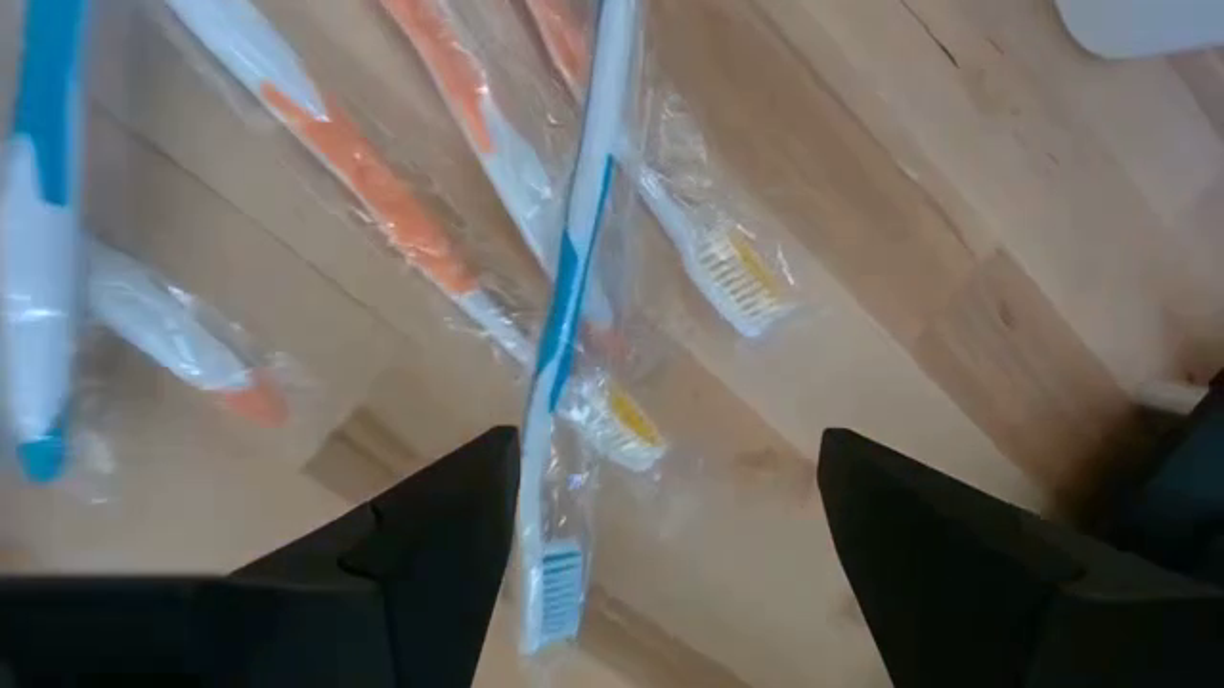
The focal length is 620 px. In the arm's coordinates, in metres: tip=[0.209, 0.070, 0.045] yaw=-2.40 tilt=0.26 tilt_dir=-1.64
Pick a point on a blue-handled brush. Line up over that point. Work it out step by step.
Blue-handled brush: at (570, 308)
Spot straight below the gripper: (613, 379)
Offset right in the image ~ -0.012 m
Offset up in the image ~ 0.021 m
Image right, in the arm's axes = (cos(yaw), sin(yaw)) = (cos(-2.40), sin(-2.40)) = (-0.737, -0.675)
Image up, in the arm's axes = (-sin(yaw), cos(yaw)) = (0.675, -0.737)
Move = offset right * image right + offset up * image up = -0.012 * (-0.737, -0.675) + 0.021 * (0.675, -0.737) = (0.023, -0.007) m
New position = tip + move = (0.209, 0.070) + (0.023, -0.007) = (0.232, 0.063) m
Distance to move = sqrt(0.023**2 + (-0.007)**2) = 0.024 m
Lined up before the move (within 0.02 m)? 0.024 >= 0.02, so no
